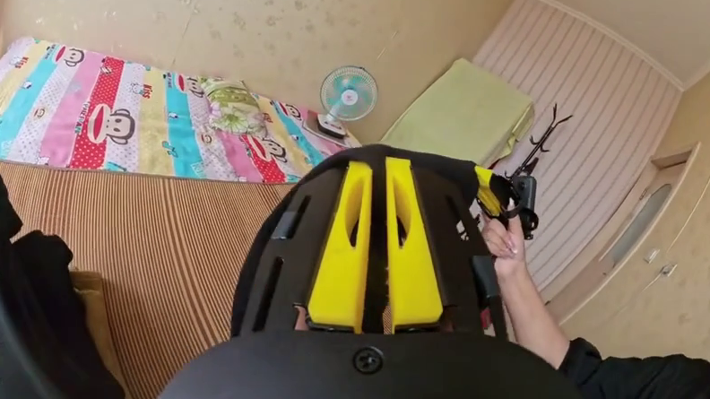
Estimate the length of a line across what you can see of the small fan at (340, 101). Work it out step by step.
Actual span ≈ 32.7 cm
Edge pixels: (321, 93), (368, 113)
Span in the image = √((368 - 321)² + (113 - 93)²) = 51 px
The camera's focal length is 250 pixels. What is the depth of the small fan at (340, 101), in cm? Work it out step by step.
Distance = focal length × actual span / span in the image = 250 × 32.7 / 51 = 160.3 cm
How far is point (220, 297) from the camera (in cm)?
43.9
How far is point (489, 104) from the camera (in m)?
2.26
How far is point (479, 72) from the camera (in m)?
2.36
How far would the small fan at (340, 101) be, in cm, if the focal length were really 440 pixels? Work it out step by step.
Distance = focal length × actual span / span in the image = 440 × 32.7 / 51 = 282.1 cm
